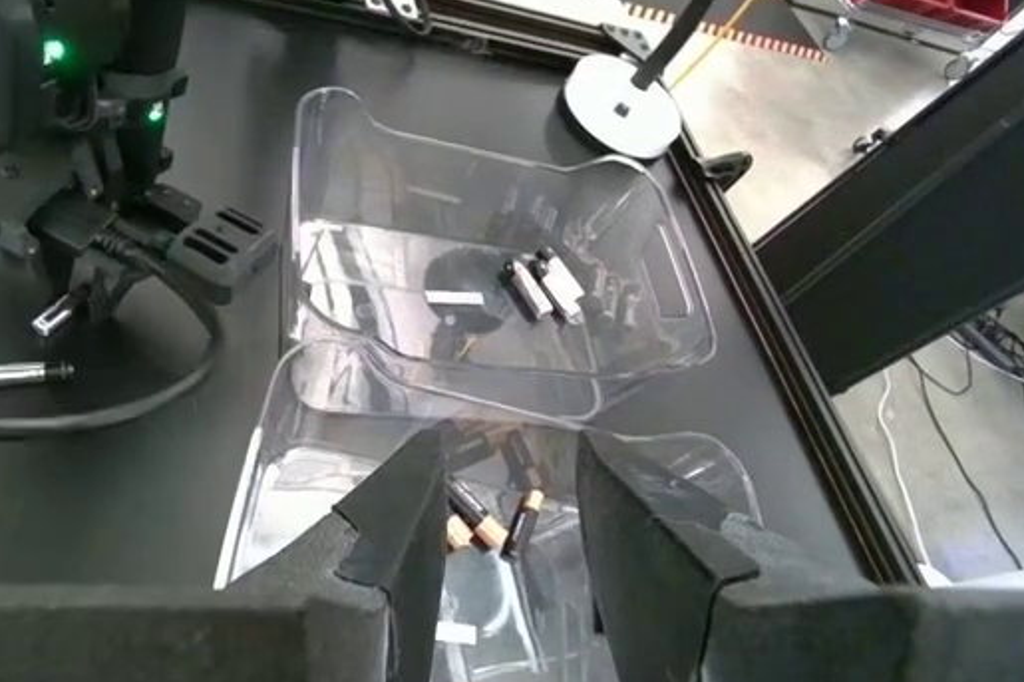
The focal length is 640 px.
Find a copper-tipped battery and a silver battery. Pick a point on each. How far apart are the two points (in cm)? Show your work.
Copper-tipped battery: pixel (531, 502), depth ≈ 37.7 cm
Silver battery: pixel (527, 287), depth ≈ 47.2 cm
Difference across the image ≈ 13.7 cm
Depth difference = 47.2 − 37.7 = 9.5 cm
Distance = √(difference across the image² + depth difference²) = √(13.7² + 9.5²) = 16.7 cm
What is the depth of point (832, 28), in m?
3.271
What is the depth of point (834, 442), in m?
0.512
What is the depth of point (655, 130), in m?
0.661
